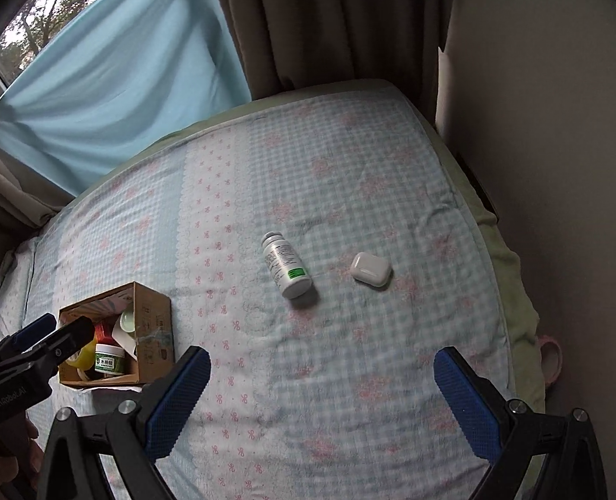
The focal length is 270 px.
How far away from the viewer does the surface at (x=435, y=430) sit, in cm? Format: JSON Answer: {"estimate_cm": 27.1}
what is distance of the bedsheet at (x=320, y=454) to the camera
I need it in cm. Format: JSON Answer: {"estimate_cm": 29.0}
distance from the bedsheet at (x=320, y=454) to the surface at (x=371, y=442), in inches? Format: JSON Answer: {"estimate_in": 2.9}
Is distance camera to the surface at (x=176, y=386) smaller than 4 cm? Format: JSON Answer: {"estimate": false}
